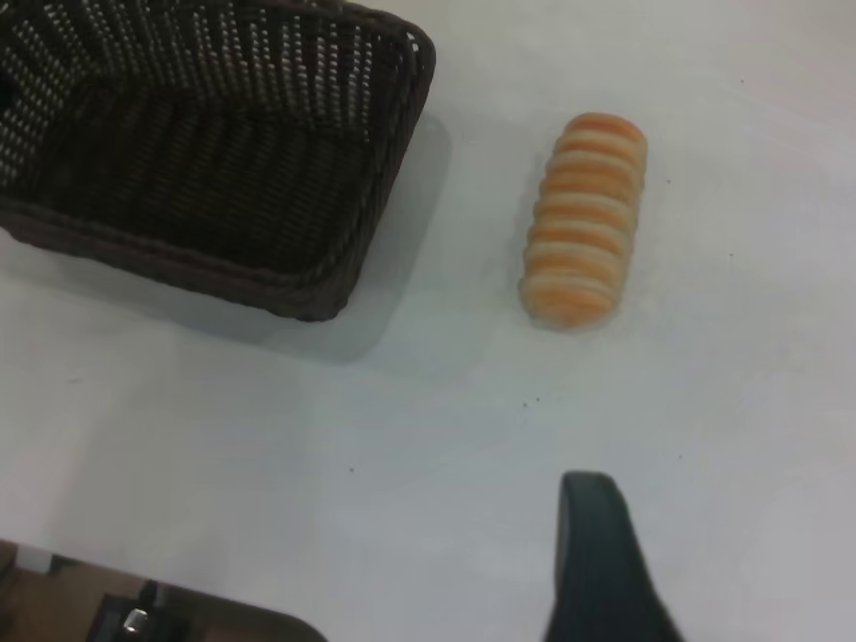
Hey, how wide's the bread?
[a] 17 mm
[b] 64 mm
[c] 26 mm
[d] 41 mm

[b] 64 mm

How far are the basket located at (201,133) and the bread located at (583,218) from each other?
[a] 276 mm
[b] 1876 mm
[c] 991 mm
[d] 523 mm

[a] 276 mm

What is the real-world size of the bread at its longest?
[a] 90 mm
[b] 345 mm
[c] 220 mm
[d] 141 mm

[d] 141 mm

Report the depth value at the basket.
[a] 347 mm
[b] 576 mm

[b] 576 mm

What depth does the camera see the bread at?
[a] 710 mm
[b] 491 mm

[b] 491 mm

